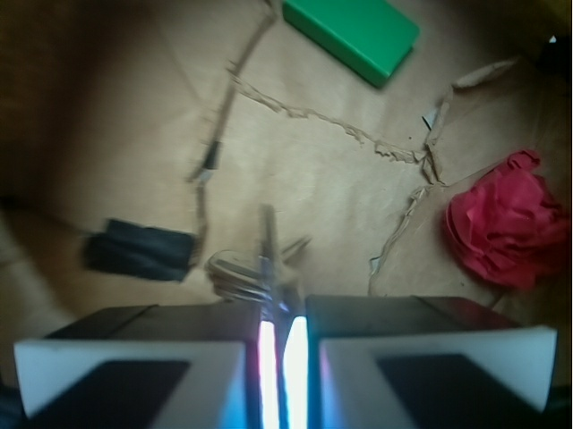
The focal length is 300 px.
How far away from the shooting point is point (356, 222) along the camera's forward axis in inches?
5.78

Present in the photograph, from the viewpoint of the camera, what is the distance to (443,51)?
137mm

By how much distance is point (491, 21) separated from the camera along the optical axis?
0.432 feet

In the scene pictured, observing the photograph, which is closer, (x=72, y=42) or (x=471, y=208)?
(x=471, y=208)

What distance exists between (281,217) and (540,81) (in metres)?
0.146

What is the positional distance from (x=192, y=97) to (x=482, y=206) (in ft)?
0.440

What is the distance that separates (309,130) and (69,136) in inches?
4.66

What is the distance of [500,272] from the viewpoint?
0.394 ft

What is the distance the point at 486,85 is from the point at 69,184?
0.690ft

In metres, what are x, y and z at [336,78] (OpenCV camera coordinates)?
(0.031, -0.069, 0.142)

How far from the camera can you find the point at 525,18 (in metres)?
0.126

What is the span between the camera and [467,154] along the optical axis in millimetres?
139

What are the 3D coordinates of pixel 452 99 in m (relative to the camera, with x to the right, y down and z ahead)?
(0.087, -0.058, 0.136)

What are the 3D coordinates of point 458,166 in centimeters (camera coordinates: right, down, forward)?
(9.1, -2.6, 14.0)

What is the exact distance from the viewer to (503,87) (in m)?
0.134

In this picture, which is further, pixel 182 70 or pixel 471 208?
pixel 182 70

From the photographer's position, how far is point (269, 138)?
144mm

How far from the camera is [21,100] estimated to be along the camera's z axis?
12.9 centimetres

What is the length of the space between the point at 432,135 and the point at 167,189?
13.0 cm
